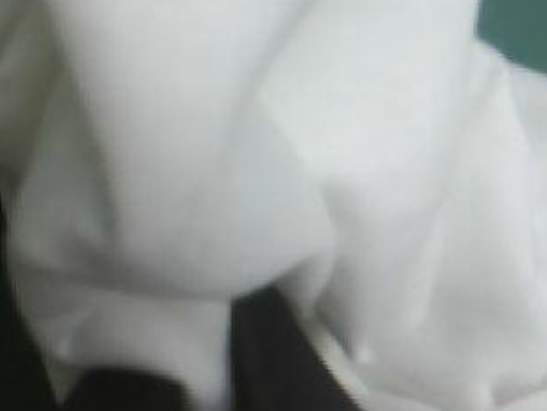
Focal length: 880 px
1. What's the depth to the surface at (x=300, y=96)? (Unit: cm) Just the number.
11.3
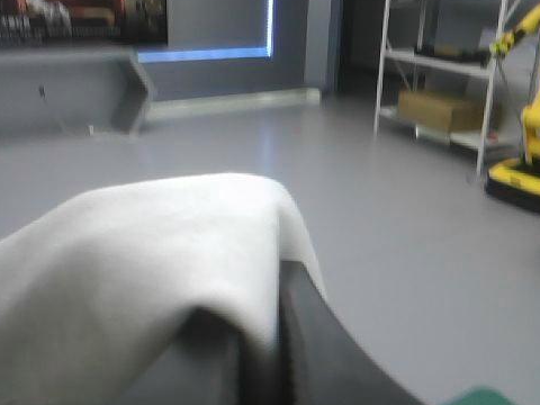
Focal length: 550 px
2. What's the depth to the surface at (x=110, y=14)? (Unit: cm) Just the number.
436.2
